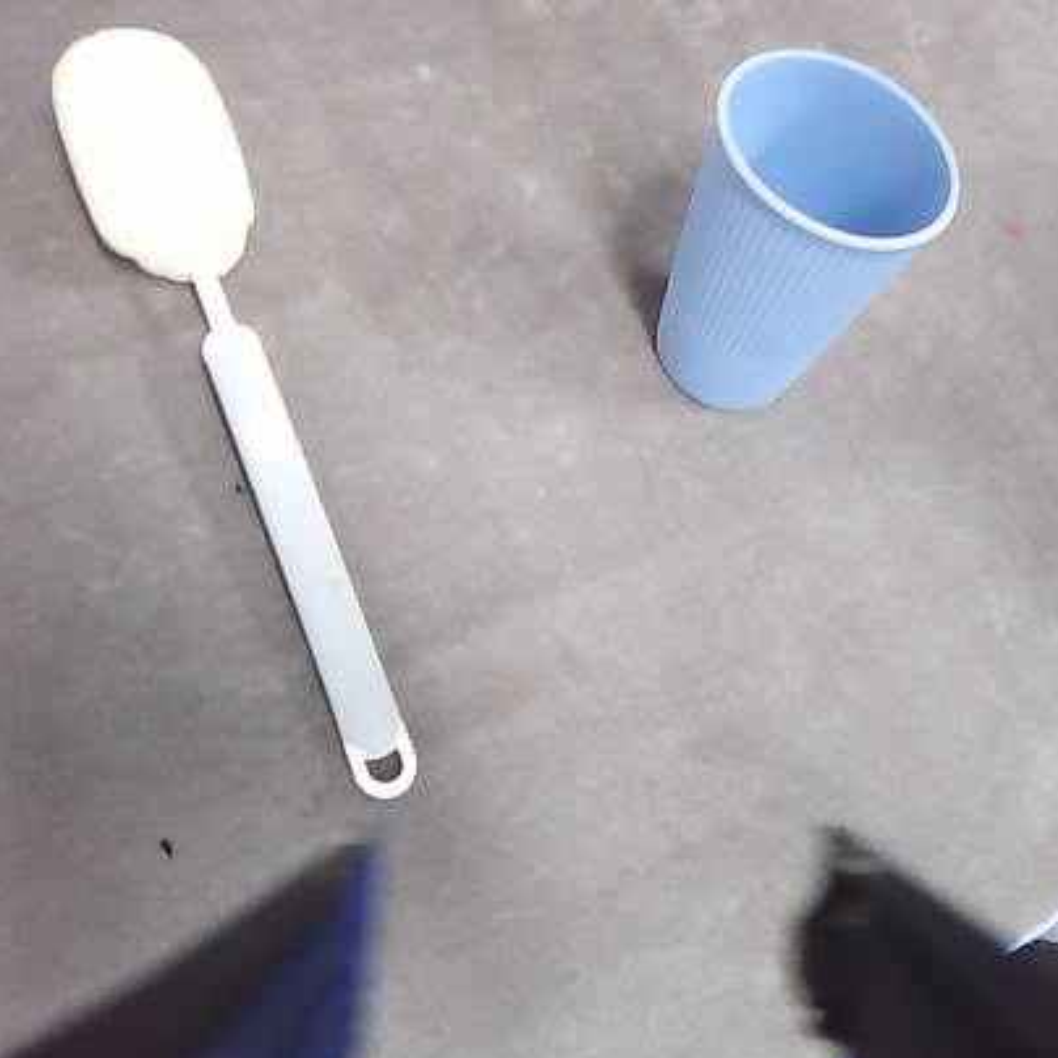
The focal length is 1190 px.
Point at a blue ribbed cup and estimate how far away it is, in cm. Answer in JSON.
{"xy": [828, 176], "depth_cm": 43.0}
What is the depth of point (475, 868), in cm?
35.8
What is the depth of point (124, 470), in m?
0.388
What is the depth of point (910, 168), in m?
0.401
